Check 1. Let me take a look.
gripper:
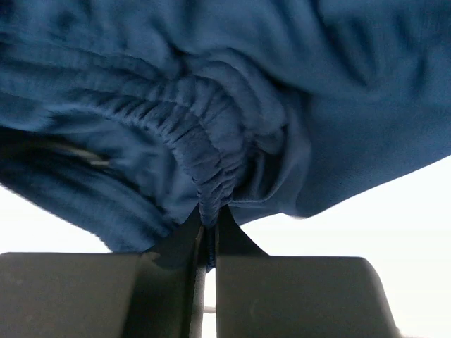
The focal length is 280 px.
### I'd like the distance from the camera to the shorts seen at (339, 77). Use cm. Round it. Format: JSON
{"answer_cm": 13}

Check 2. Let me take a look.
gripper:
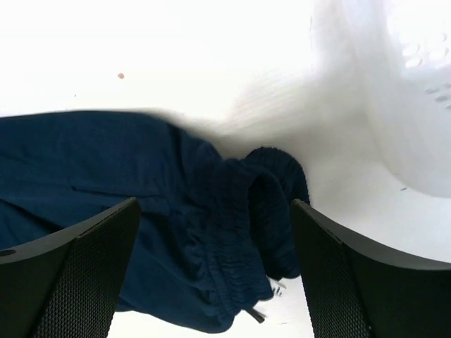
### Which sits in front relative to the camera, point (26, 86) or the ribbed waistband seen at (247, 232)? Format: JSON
{"answer": "ribbed waistband seen at (247, 232)"}

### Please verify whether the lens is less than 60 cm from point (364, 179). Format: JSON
{"answer": true}

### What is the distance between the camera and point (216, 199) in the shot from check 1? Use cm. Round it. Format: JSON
{"answer_cm": 12}

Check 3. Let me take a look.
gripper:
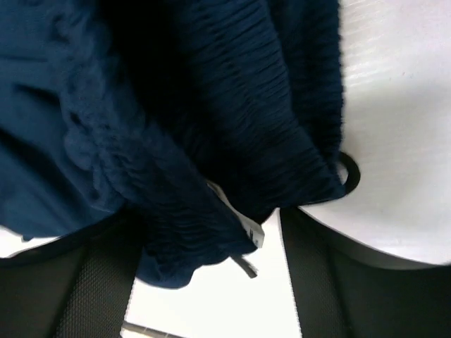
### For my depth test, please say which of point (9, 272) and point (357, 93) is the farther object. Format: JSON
{"answer": "point (357, 93)"}

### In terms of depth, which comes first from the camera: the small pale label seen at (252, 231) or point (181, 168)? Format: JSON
{"answer": "point (181, 168)"}

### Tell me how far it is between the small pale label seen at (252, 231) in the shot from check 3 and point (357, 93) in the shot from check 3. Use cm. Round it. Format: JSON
{"answer_cm": 8}

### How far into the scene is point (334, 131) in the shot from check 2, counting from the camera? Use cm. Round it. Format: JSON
{"answer_cm": 23}

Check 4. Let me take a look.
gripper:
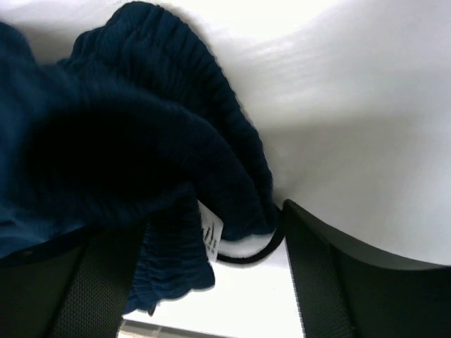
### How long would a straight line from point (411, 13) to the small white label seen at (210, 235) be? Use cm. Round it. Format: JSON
{"answer_cm": 12}

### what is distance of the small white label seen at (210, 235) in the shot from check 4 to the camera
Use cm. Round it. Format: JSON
{"answer_cm": 14}

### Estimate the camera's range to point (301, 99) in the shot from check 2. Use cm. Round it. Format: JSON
{"answer_cm": 23}

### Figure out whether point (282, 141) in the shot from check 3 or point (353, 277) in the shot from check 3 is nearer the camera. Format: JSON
{"answer": "point (353, 277) in the shot from check 3"}

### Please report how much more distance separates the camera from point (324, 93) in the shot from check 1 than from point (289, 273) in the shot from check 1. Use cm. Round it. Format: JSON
{"answer_cm": 11}

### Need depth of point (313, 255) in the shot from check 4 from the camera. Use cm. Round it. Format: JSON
{"answer_cm": 10}

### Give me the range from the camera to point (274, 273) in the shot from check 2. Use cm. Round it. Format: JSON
{"answer_cm": 25}

